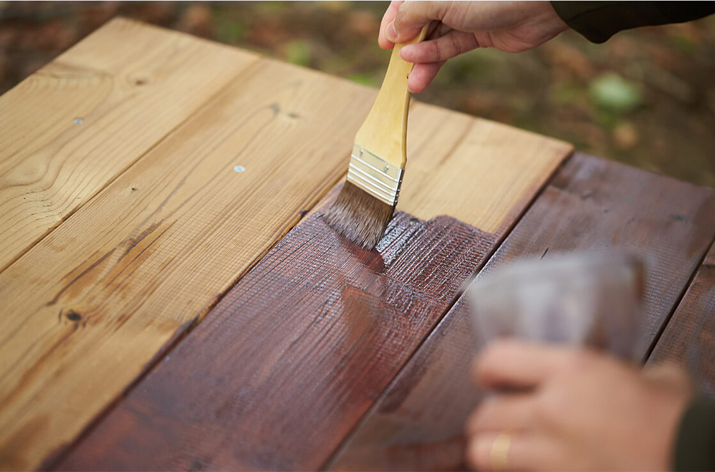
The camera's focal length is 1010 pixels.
In reality, the brush bristle seen at [359, 216] is 43 mm wide.
Edge to edge, the paintbrush seen at [376, 161] spans 38 mm.
Based on the photo, the length of the metal ferrule of brush seen at [375, 175] is estimated at 45 mm.
Judging by eye, the metal ferrule of brush seen at [375, 175] is 730 mm from the camera.
The direct distance between the paintbrush seen at [376, 161] and the brush bristle seen at [359, 216] works out to 41 mm.
